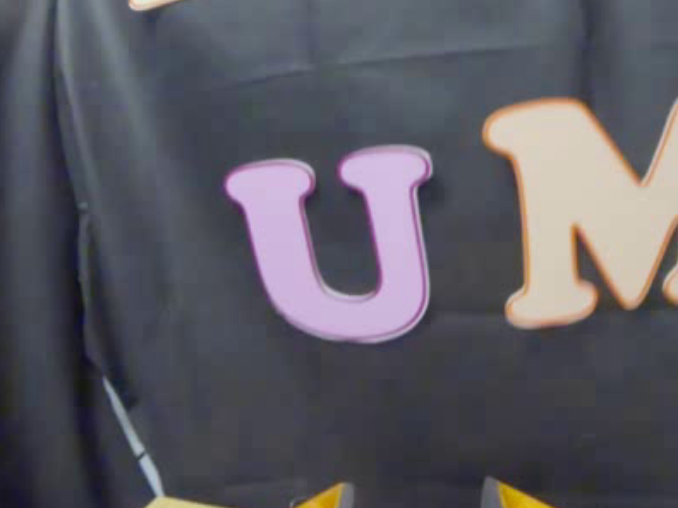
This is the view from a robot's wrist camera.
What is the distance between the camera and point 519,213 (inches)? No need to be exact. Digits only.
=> 27
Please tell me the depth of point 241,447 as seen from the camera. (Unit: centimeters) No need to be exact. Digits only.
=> 96
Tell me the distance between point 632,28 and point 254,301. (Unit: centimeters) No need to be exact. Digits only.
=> 72
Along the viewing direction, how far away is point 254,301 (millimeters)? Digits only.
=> 901
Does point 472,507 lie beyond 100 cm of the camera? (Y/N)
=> N.
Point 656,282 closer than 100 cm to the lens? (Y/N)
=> Y.
